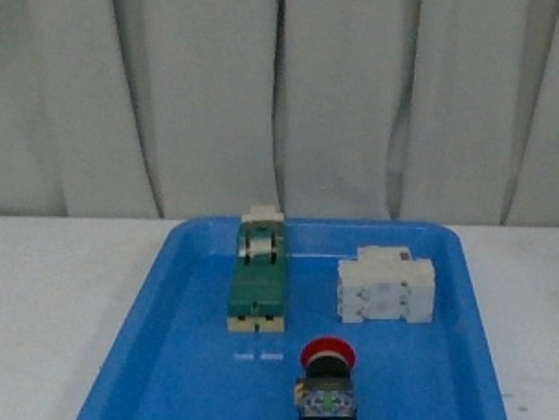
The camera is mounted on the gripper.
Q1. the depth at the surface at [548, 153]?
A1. ~69.1 cm

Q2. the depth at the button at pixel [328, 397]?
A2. ~45.3 cm

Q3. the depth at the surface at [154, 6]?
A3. ~66.1 cm

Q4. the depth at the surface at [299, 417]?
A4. ~45.2 cm

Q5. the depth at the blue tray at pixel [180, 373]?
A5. ~53.5 cm

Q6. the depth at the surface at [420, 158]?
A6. ~70.4 cm

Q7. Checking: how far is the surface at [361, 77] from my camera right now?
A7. ~67.6 cm

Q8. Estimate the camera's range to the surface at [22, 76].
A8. ~71.4 cm

